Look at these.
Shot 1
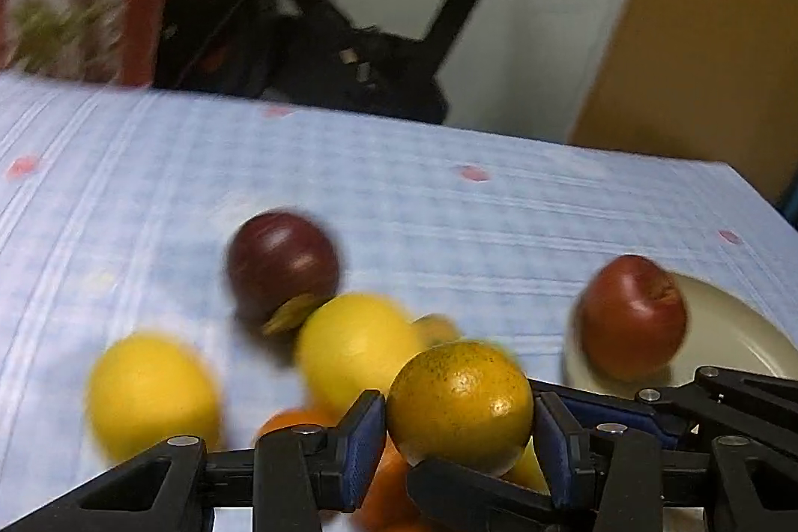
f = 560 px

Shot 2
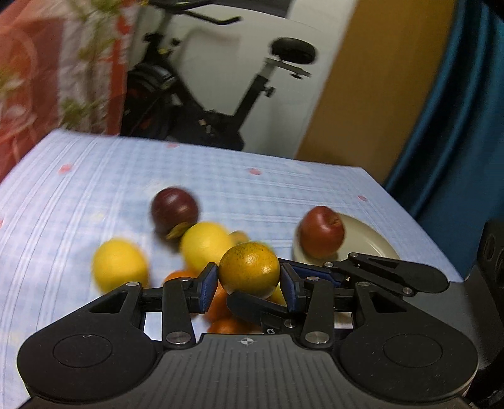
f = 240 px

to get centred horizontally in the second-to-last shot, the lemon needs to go right.
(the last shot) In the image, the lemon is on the left.
